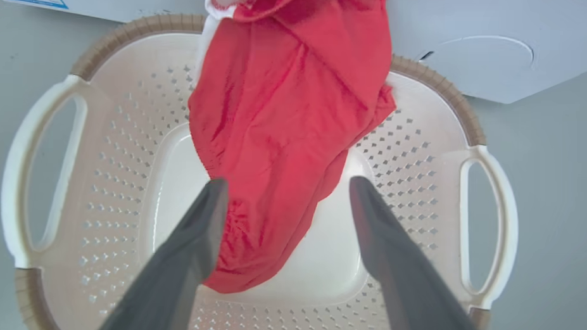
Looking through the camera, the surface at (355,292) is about 34.5 cm away.
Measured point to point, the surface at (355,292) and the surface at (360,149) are 16.1 cm apart.
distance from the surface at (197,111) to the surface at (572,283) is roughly 52.4 cm
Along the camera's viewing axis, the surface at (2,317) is 30.4 cm out.
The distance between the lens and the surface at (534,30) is 26.4 cm.
